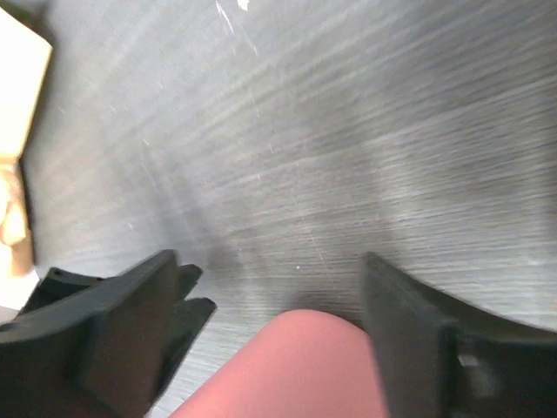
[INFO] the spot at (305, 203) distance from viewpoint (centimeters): 23.1
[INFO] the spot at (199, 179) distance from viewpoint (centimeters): 28.8
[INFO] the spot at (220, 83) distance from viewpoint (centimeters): 24.1
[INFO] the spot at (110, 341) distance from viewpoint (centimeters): 8.8
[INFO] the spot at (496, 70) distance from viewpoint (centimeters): 14.7
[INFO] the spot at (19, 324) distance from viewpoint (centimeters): 7.4
